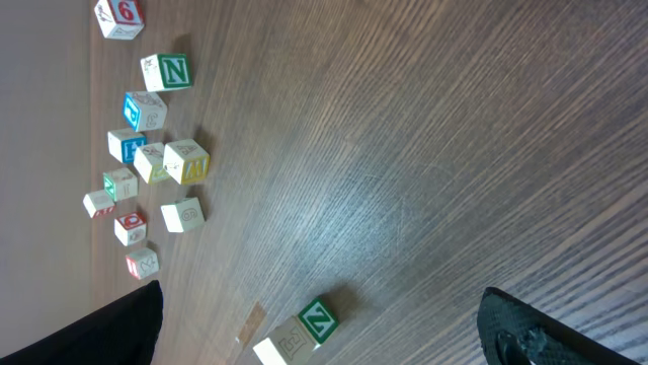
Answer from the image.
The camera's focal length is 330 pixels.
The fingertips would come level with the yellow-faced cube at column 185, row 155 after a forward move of 8.6 in.
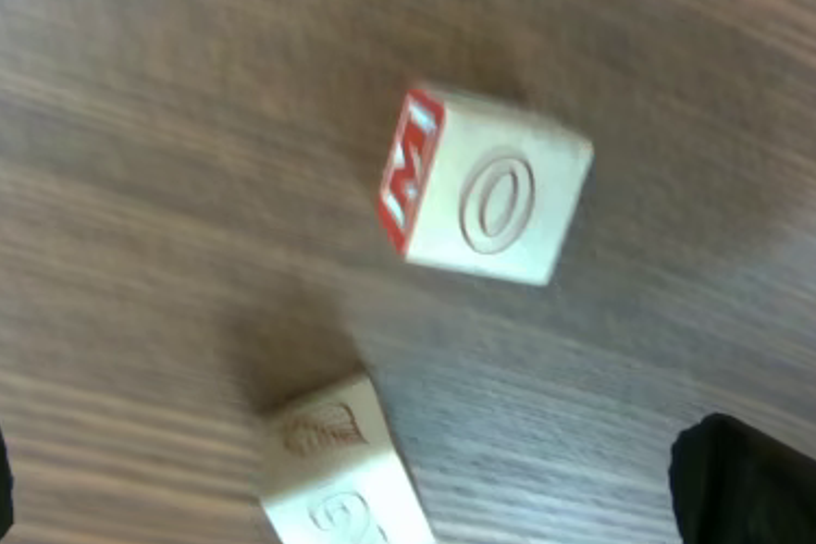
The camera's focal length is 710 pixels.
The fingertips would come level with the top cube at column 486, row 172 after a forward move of 1.8 in.
